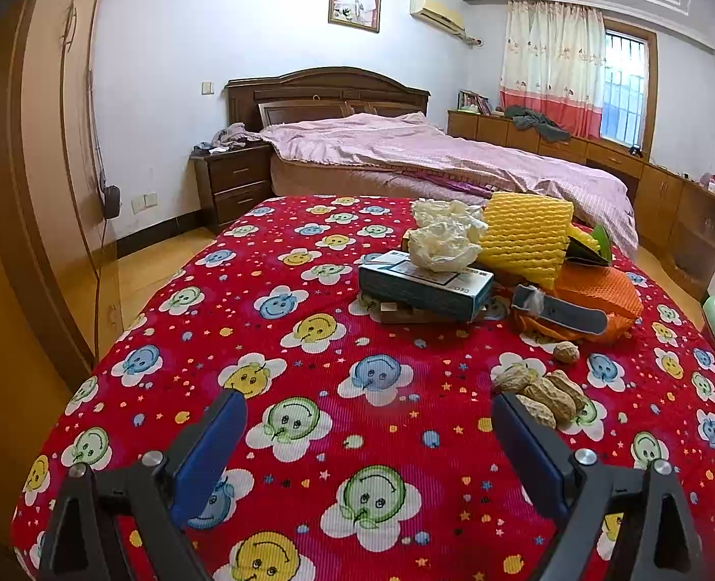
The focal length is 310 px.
Q: Work out how far pixel (247, 90) is from the camera's viewpoint. [meters] Round it.
A: 1.7 meters
Q: What is the depth value of the grey-blue tube? [meters] Round it.
A: 0.2 meters
Q: Does this frame include the blue-white box?
A: Yes
Q: If I'm looking through this camera, how far away is pixel (306, 56)? [meters] Round it.
A: 1.9 meters
Q: Not the pixel distance, the real one: how far is the red smiley tablecloth at (324, 426) from pixel (393, 138)? [meters] Round it.
A: 2.1 meters
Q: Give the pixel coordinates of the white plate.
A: No white plate visible
